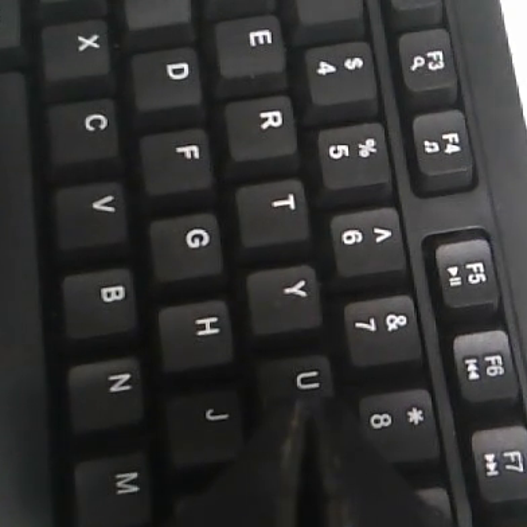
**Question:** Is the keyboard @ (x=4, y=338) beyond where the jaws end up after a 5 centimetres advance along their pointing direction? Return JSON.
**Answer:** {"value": false}

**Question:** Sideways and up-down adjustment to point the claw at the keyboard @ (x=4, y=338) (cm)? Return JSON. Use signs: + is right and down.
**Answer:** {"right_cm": -6.2, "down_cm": -1.7}

